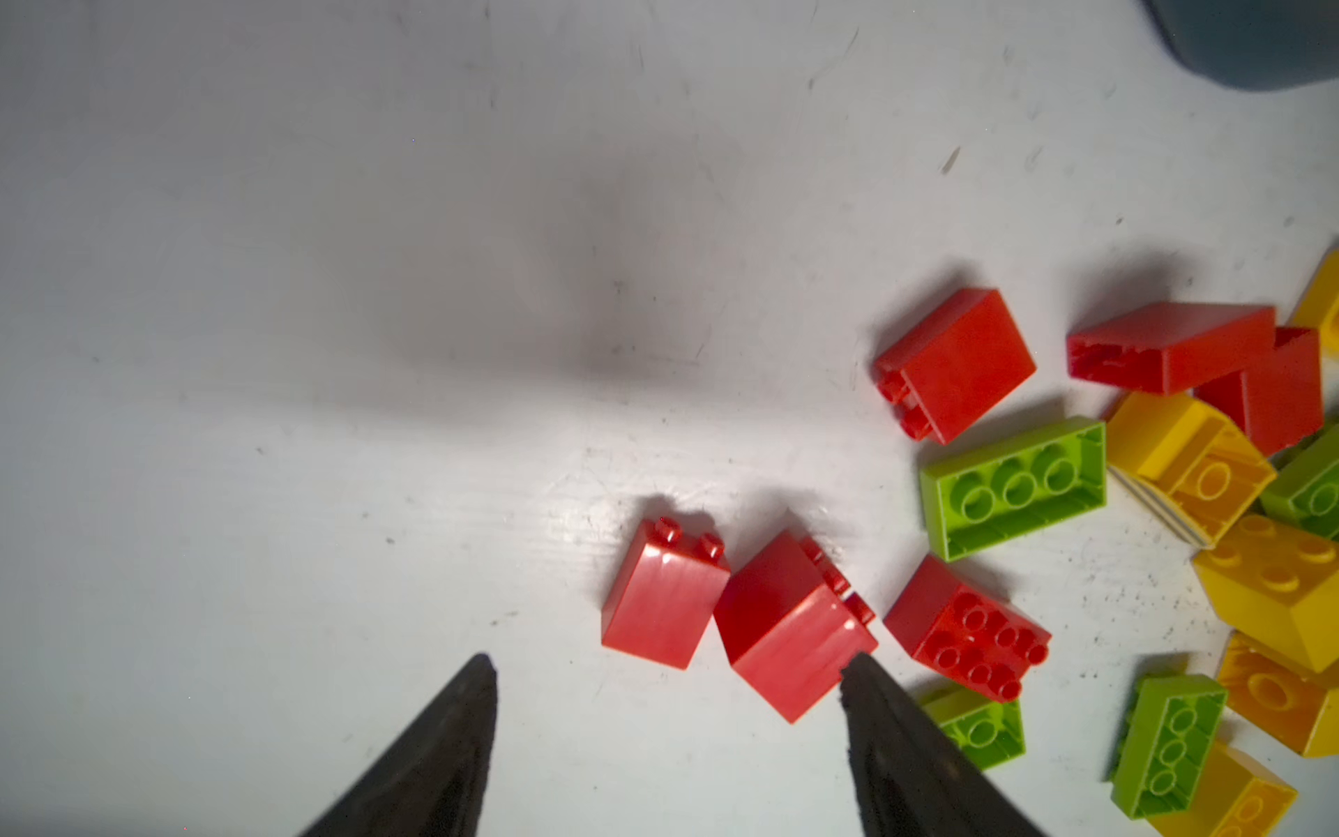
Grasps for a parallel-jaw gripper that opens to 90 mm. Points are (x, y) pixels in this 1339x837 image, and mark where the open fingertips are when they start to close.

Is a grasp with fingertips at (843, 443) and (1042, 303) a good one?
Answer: Yes

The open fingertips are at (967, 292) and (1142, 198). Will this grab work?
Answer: No

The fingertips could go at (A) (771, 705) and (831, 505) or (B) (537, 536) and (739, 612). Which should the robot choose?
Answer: A

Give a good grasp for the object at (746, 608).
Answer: [[689, 694], [804, 496]]

